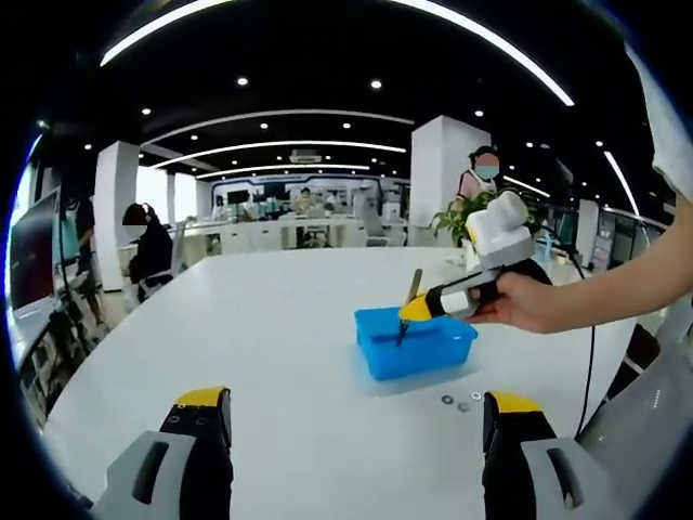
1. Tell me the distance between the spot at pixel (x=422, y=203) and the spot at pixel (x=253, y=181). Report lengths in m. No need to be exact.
4.1 m
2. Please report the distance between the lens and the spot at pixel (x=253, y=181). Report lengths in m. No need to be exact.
4.9 m
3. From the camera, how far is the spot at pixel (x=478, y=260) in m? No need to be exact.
0.7 m
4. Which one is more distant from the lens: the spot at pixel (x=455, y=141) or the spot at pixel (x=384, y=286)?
the spot at pixel (x=455, y=141)
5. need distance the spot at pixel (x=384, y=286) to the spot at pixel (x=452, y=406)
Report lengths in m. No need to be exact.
0.4 m
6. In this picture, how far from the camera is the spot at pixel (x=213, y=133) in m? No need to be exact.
3.0 m
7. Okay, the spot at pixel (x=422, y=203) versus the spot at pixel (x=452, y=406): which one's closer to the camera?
the spot at pixel (x=452, y=406)
